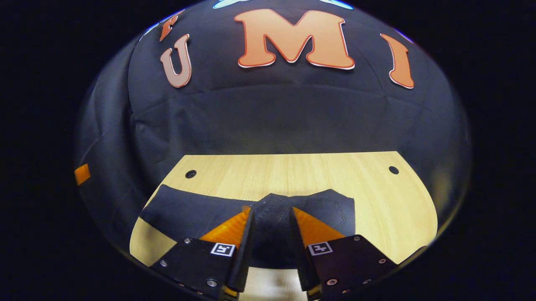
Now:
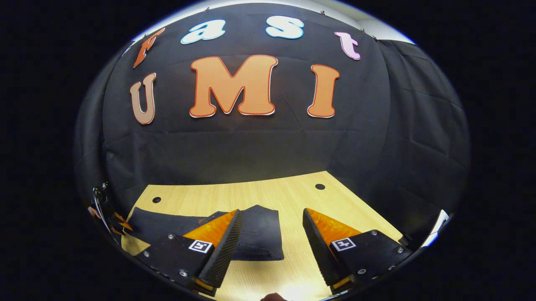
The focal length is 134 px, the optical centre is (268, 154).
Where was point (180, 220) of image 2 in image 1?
[216, 204]
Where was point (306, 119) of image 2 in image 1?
[389, 84]
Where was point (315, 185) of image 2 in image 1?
[389, 168]
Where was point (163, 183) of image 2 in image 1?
[203, 152]
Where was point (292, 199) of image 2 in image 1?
[365, 182]
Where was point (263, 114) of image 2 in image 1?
[340, 67]
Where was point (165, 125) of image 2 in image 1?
[205, 82]
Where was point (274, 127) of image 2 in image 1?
[352, 86]
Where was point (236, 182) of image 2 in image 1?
[296, 154]
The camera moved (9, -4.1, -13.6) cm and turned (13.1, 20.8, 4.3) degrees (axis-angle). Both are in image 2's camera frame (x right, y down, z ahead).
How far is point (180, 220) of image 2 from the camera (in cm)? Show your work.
Match in image 1: (216, 204)
Lens distortion: too large to triangulate
Estimated depth ≈ 37.7 cm
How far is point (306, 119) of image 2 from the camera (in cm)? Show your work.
Match in image 1: (389, 84)
Lens distortion: too large to triangulate
Estimated depth ≈ 58.3 cm
